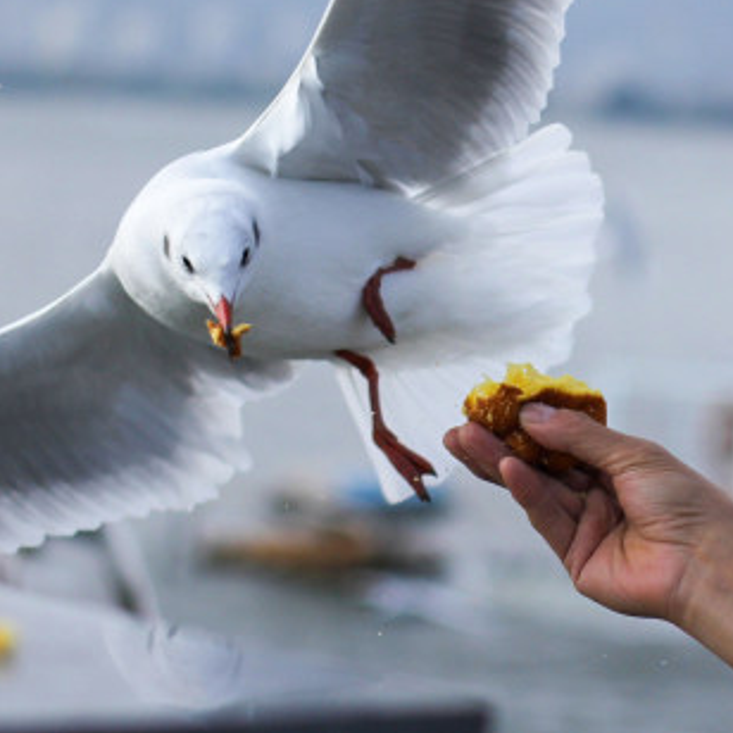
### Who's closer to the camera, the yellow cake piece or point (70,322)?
The yellow cake piece

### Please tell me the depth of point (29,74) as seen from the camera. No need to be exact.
2.6 meters

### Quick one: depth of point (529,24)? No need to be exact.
2.2 meters

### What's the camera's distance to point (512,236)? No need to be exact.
2.2 meters

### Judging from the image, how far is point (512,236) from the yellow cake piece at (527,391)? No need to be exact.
0.4 meters

